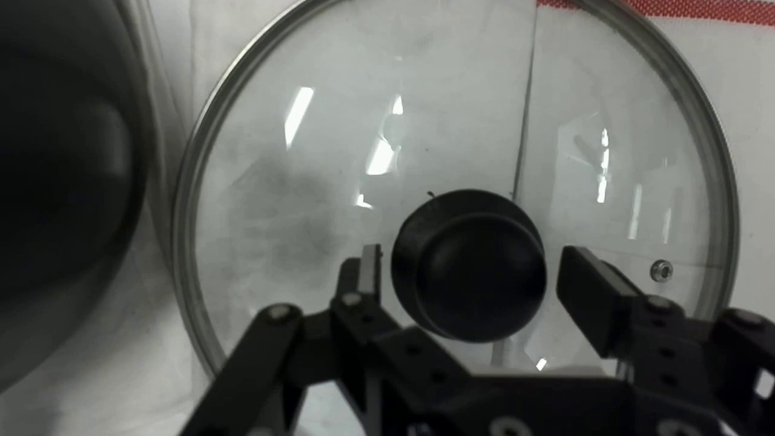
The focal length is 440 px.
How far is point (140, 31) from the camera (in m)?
0.199
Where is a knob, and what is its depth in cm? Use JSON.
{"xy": [479, 278], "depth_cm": 15.6}
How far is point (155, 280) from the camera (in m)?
0.211
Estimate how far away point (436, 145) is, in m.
0.202
